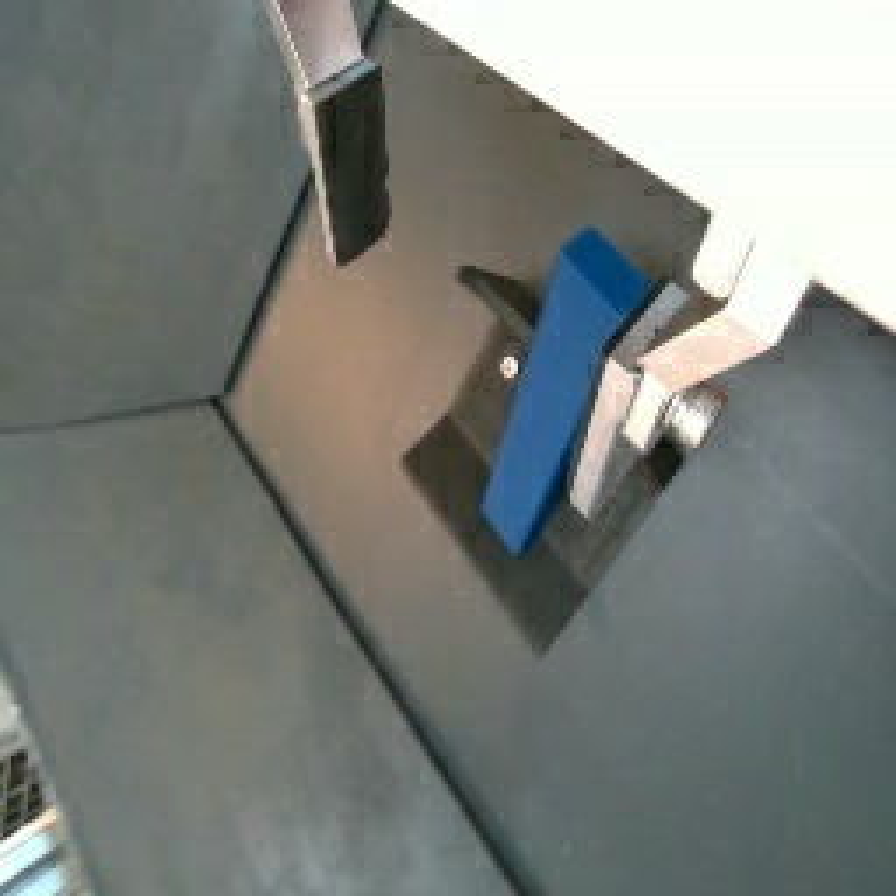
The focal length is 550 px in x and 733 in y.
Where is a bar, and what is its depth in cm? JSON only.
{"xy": [561, 390], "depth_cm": 23.0}
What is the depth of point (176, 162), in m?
0.382
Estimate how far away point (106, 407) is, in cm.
46.2
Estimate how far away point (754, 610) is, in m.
0.277
